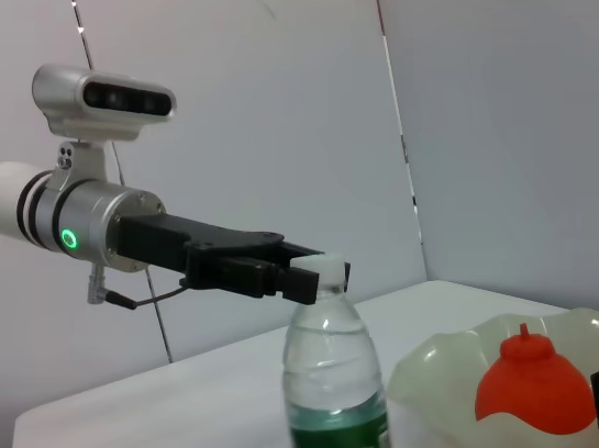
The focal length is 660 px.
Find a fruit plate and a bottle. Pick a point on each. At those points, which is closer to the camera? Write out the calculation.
Fruit plate: at (435, 380), depth ~ 56.1 cm
Bottle: at (333, 389), depth ~ 42.2 cm
Depths: 42.2 < 56.1
Closer to the camera: bottle
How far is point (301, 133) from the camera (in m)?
0.918
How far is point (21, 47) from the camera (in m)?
0.755
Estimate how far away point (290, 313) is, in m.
0.946
